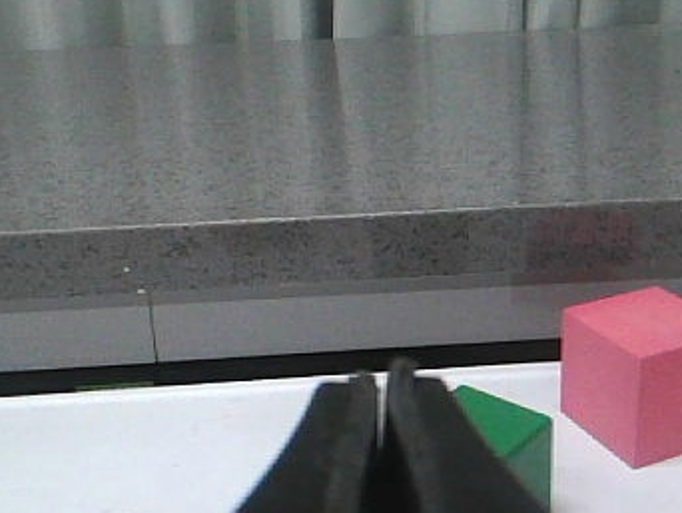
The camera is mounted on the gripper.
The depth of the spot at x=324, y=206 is 544 mm.
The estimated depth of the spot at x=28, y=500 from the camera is 478 mm.
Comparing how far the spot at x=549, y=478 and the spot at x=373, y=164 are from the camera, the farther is the spot at x=373, y=164.
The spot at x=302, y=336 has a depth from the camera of 568 mm.
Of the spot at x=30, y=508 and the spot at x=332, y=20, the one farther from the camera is the spot at x=332, y=20.
